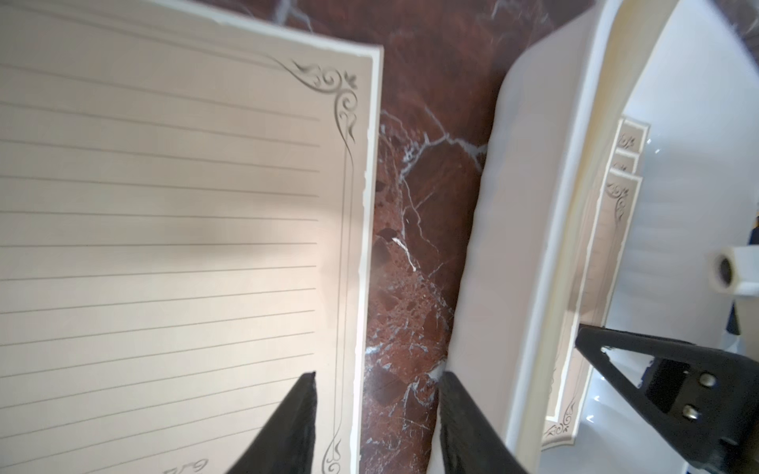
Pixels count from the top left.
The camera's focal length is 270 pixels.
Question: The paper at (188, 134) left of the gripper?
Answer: yes

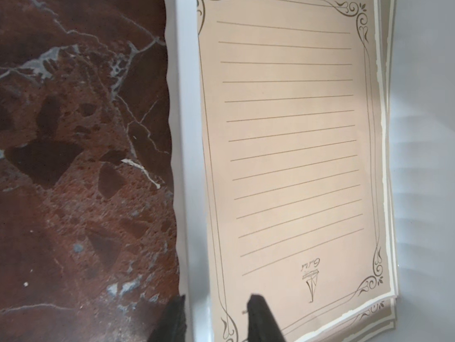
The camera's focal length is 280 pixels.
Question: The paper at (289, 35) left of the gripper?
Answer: no

